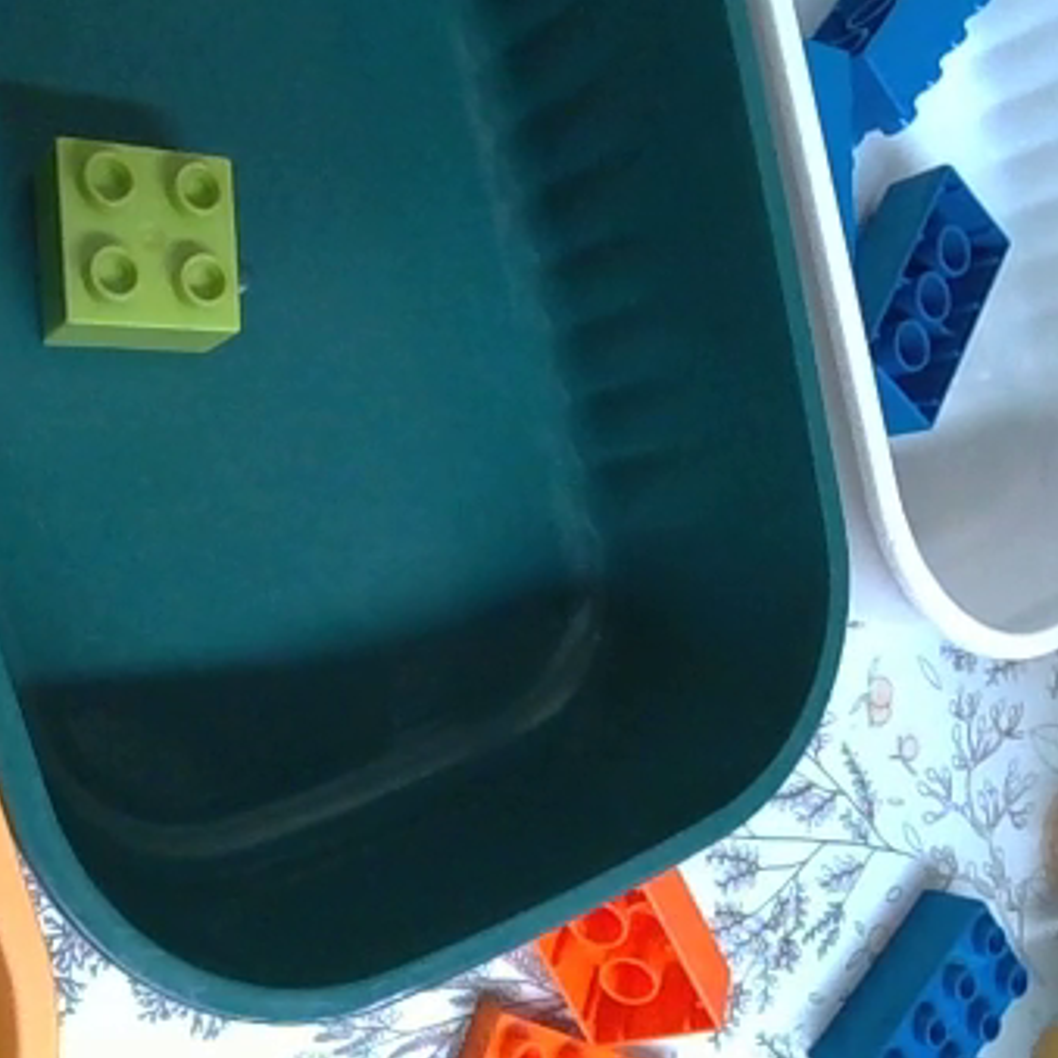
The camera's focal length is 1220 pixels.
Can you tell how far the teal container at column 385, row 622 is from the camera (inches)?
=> About 10.1 in.
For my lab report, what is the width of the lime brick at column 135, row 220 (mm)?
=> About 34 mm.
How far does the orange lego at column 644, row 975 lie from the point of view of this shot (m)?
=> About 0.269 m.
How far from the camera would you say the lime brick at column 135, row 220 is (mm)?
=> About 211 mm.
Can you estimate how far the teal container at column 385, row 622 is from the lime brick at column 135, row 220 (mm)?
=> About 94 mm.
